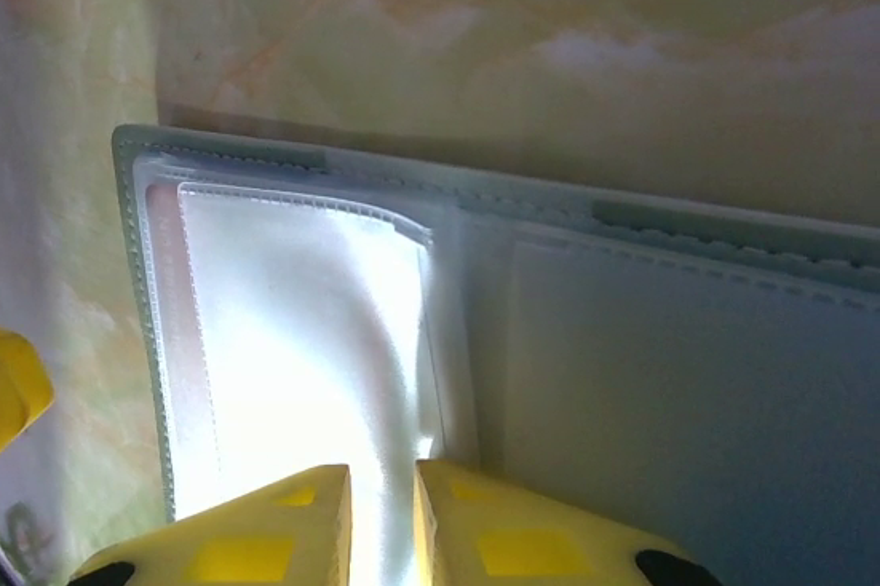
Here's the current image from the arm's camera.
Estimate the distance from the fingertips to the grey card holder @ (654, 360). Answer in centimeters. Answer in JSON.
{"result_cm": 4.6}

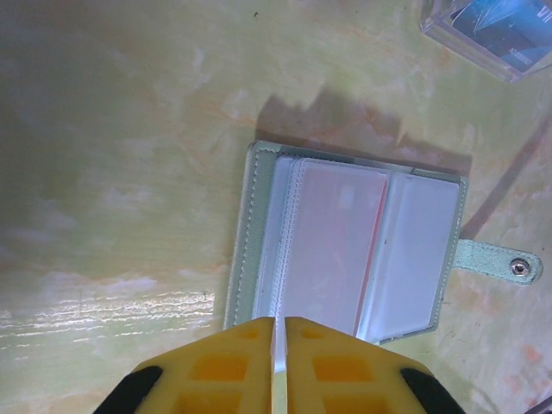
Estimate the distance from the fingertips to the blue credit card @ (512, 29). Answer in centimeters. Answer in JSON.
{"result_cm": 20.0}

